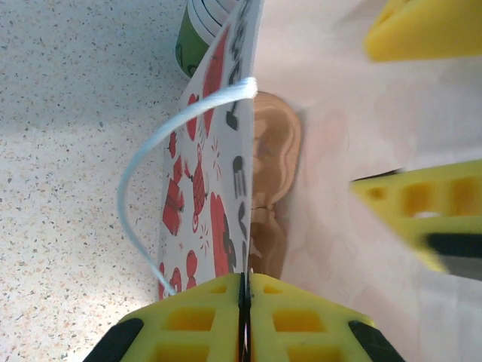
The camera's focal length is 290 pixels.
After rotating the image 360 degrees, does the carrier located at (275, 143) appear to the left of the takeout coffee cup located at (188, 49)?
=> No
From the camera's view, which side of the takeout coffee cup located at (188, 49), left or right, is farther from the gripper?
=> Left
